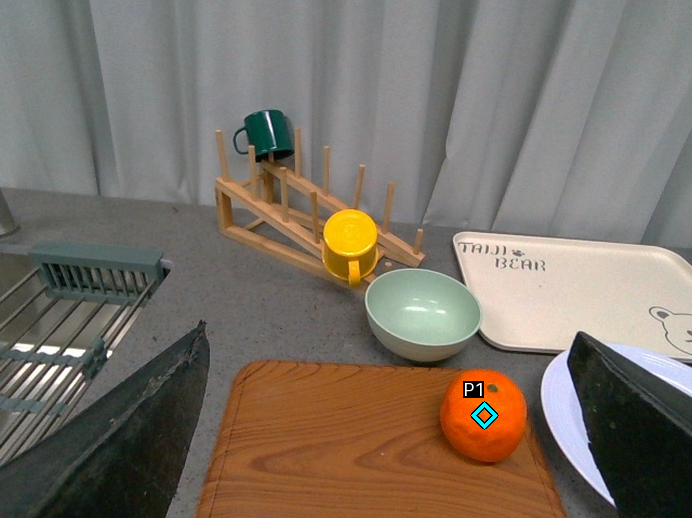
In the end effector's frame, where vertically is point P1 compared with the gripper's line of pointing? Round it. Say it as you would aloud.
down: twenty-two centimetres
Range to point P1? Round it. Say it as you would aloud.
thirty-six centimetres
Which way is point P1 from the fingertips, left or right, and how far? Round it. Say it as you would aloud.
right: eleven centimetres
